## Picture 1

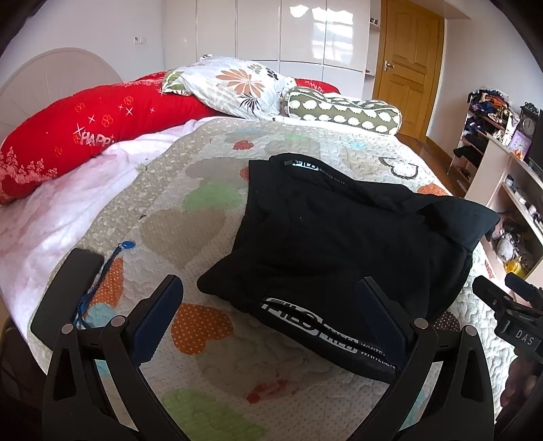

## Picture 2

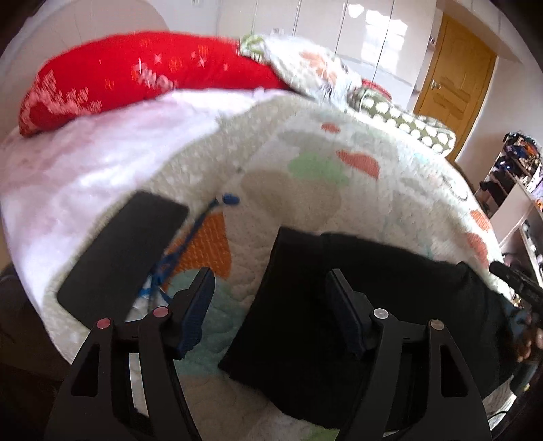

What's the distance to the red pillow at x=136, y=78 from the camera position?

The estimated depth of the red pillow at x=136, y=78 from the camera is 37.5 cm.

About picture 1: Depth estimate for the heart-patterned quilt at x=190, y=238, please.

Relative to the camera, the heart-patterned quilt at x=190, y=238 sits at a depth of 25.7 cm.

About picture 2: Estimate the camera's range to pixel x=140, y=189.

The distance from the camera to pixel x=140, y=189 is 22.4 cm.

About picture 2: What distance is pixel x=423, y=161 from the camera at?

Pixel x=423, y=161 lies at roughly 43.7 cm from the camera.

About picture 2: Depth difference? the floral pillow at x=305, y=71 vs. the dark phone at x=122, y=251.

Subtracting the depth of the dark phone at x=122, y=251 from that of the floral pillow at x=305, y=71 gives 36.2 cm.

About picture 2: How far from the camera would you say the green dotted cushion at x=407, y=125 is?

The green dotted cushion at x=407, y=125 is at a depth of 54.2 cm.

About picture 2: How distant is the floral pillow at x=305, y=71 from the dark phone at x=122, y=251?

As the crow flies, the dark phone at x=122, y=251 to the floral pillow at x=305, y=71 is 65.7 cm.

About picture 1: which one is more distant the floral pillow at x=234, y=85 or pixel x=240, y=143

Measured from the camera, the farther of the floral pillow at x=234, y=85 and pixel x=240, y=143 is the floral pillow at x=234, y=85.

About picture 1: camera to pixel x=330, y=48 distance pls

In camera coordinates, pixel x=330, y=48 has a depth of 141.4 cm.

